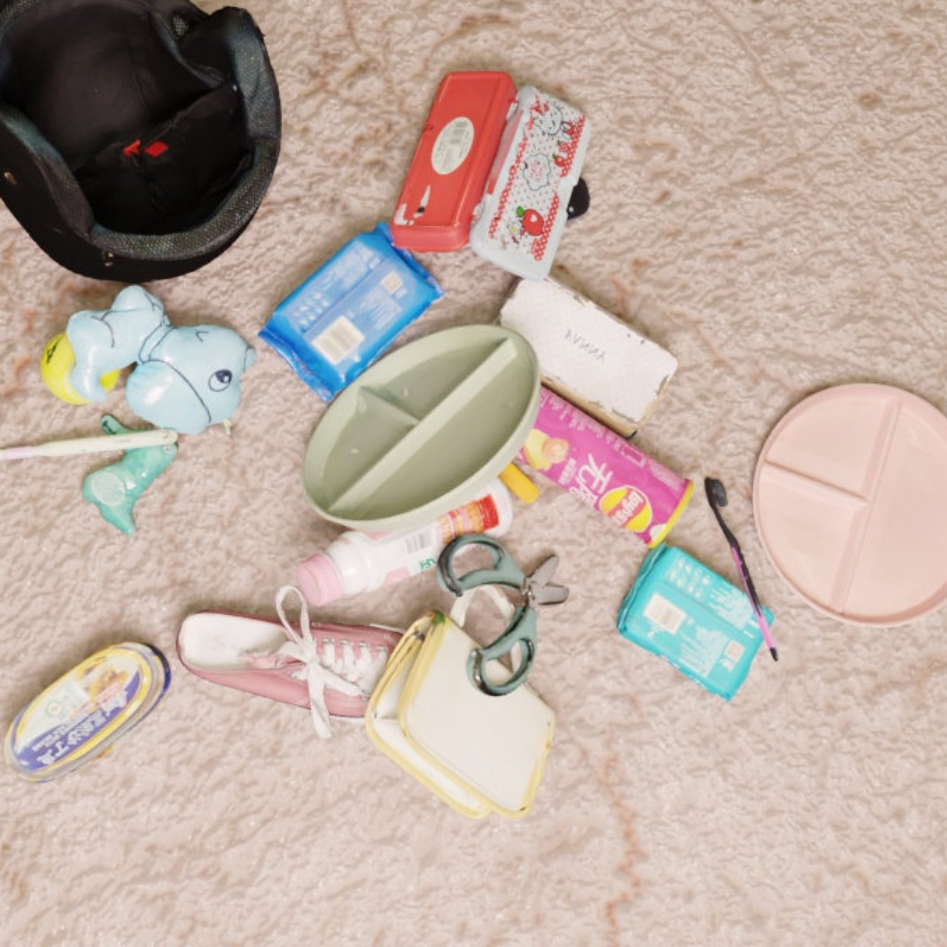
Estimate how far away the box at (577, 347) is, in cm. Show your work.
Edges: (504, 301), (657, 401)
Physical span ≈ 16.7 cm
Span in pixels = √((657 - 504)² + (401 - 301)²) = 183 px
Focal length ≈ 1280 px
Depth = focal length · physical span / span in pixels = 1280 · 16.7 / 183 = 116.8 cm
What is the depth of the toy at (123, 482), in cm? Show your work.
Edges: (168, 444), (128, 535)
Physical span ≈ 8.7 cm
Span in pixels = √((168 - 128)² + (535 - 444)²) = 99 px
Depth = focal length · physical span / span in pixels = 1280 · 8.7 / 99 = 112.5 cm
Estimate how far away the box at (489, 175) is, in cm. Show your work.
Edges: (505, 72), (440, 252)
Physical span ≈ 17.5 cm
Span in pixels = √((505 - 440)² + (252 - 72)²) = 191 px
Depth = focal length · physical span / span in pixels = 1280 · 17.5 / 191 = 117.3 cm
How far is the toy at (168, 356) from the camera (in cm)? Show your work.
Edges: (66, 328), (241, 394)
Physical span ≈ 16.2 cm
Span in pixels = √((241 - 66)² + (394 - 328)²) = 187 px
Depth = focal length · physical span / span in pixels = 1280 · 16.2 / 187 = 110.9 cm
